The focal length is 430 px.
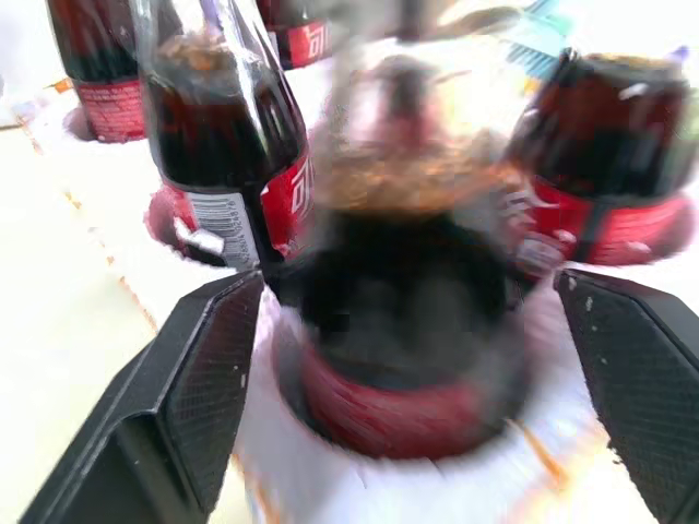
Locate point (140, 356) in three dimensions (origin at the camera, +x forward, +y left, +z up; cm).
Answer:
(6.5, 3.2, -1.5)

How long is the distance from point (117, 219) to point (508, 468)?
0.14 meters

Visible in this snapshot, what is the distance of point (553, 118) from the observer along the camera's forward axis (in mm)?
117

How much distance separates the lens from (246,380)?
0.288 ft

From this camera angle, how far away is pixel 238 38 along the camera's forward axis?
0.363 feet

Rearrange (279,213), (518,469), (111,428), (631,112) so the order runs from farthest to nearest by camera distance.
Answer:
(279,213) > (631,112) > (518,469) > (111,428)

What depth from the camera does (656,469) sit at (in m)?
0.07

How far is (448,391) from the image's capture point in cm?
8.9

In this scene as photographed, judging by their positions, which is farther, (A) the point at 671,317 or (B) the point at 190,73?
(B) the point at 190,73

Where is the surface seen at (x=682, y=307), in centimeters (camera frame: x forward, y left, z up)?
(7.0, -5.5, -0.8)

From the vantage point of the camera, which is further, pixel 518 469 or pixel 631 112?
pixel 631 112

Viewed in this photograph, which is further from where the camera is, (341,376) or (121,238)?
(121,238)

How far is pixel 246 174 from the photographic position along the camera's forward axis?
123mm

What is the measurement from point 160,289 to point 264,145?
50 millimetres

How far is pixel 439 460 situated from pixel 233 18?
0.12m

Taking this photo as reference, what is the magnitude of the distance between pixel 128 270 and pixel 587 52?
0.14m

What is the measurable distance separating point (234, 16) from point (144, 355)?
0.09 m

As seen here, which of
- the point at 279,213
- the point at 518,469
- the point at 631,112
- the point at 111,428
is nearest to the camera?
the point at 111,428

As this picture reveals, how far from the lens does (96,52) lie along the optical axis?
0.525 ft

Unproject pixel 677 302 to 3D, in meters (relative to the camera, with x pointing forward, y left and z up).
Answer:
(0.071, -0.055, -0.007)

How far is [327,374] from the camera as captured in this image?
0.09m

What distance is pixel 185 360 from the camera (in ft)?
0.21

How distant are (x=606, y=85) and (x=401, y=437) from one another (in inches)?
3.87
